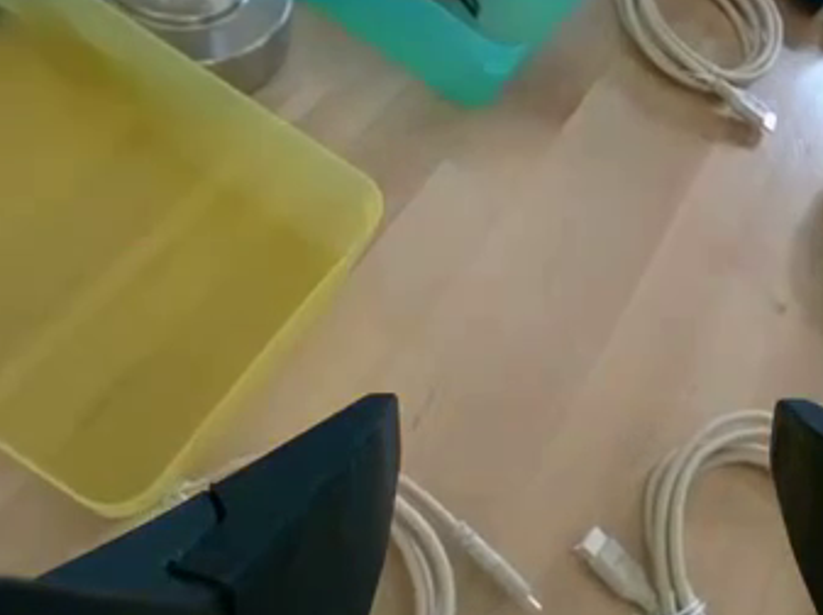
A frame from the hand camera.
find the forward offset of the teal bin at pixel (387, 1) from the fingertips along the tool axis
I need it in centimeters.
Estimated 40.3 centimeters.
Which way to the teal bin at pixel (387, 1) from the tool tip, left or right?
Pretty sure it's left.
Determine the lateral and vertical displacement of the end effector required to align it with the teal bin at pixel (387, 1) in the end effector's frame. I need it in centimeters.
The gripper should go 8.5 centimeters to the left and 5.9 centimeters up.
